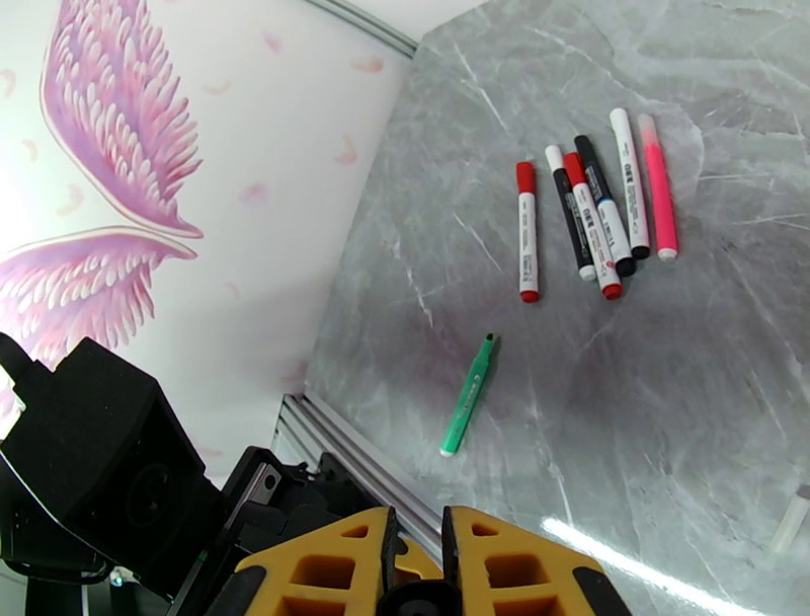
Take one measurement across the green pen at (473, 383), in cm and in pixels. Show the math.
Physical size ≈ 12.3 cm
Edge pixels: (447, 456), (491, 333)
Size in the image = √((491 − 447)² + (456 − 333)²) = 131 px
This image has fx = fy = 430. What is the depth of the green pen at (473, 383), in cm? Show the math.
Depth = focal length × physical size / size in the image = 430 × 12.3 / 131 = 40.4 cm
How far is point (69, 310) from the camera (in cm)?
51.8
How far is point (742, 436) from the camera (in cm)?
19.7
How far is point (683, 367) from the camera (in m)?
0.246
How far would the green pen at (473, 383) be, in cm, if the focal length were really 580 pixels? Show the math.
Depth = focal length × physical size / size in the image = 580 × 12.3 / 131 = 54.5 cm
